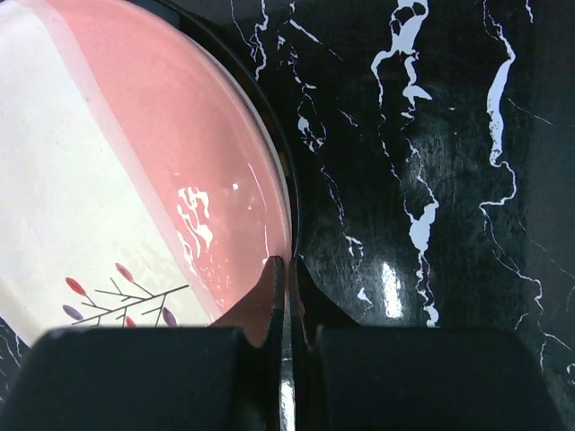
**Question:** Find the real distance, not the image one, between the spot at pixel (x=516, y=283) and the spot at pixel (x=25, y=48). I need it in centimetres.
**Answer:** 26.7 cm

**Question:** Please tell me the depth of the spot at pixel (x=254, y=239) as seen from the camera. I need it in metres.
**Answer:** 0.149 m

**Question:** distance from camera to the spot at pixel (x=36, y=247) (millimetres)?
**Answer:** 194 mm

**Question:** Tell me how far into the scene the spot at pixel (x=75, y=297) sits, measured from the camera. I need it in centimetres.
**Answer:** 19.6 cm

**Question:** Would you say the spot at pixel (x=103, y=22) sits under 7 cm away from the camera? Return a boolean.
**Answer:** False

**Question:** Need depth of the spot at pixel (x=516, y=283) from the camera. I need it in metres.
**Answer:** 0.189 m

